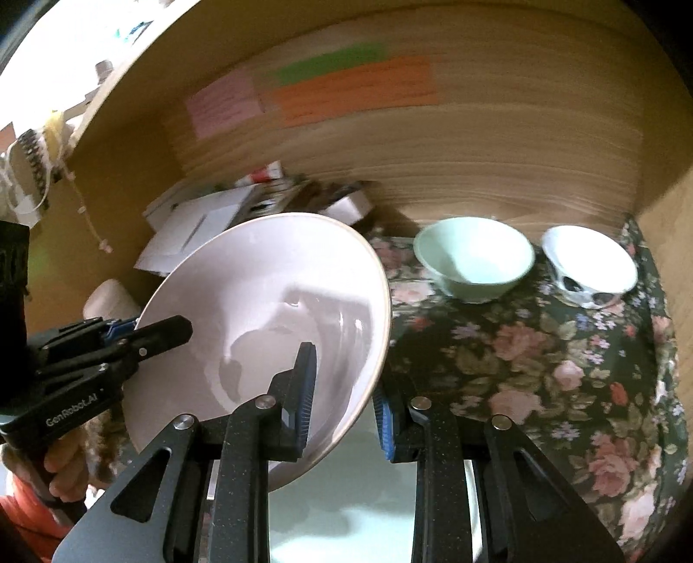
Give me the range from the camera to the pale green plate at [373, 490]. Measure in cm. 16.3 centimeters, roughly.
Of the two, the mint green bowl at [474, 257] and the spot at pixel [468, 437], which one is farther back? The mint green bowl at [474, 257] lies farther out.
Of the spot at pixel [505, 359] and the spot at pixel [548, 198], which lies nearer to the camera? Pretty sure it's the spot at pixel [505, 359].
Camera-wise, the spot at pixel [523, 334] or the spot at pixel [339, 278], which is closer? The closer one is the spot at pixel [339, 278].
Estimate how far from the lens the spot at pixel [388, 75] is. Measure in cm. Approximately 23.8 centimeters.
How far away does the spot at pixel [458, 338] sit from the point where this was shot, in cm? About 25.0 centimeters from the camera.
